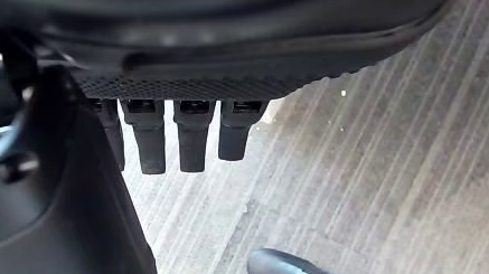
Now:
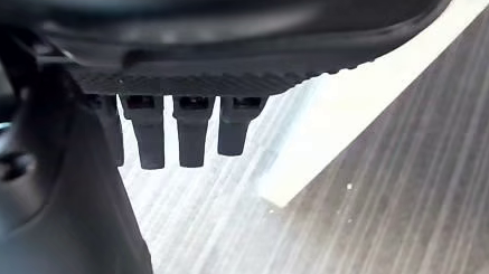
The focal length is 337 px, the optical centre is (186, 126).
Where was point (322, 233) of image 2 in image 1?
[310, 145]
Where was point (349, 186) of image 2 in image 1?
[343, 92]
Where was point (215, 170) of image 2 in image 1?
hidden
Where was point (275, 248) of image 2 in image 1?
[260, 164]
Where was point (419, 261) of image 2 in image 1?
[417, 166]
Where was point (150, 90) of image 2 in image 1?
on the gripper
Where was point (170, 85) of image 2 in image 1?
on the gripper
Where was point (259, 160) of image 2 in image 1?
hidden
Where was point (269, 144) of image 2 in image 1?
hidden
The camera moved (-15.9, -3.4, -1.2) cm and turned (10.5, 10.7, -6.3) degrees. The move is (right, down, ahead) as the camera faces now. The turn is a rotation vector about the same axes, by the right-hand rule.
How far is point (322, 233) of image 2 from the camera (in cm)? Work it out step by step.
Same point in image 1: (310, 145)
Lens distortion: small
With the camera's turn undone = (310, 145) rotated by (-10.5, -10.7, 6.3) degrees = (239, 216)
Shift in x = 239 − 322 = -83 px
Pixels from centre = 239 − 186 = 53 px
Depth = (focal length × move right − pixels from centre × move ahead) ÷ shift = (337 × (-15.9) − 53 × (-1.2)) ÷ (-83) = (-5358.3 − (-63.6)) ÷ (-83) = -5294.7 ÷ (-83) = 63.8 cm
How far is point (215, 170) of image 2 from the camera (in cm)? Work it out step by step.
Same point in image 1: hidden, so can't triangulate
Estimated depth ≈ 68.3 cm
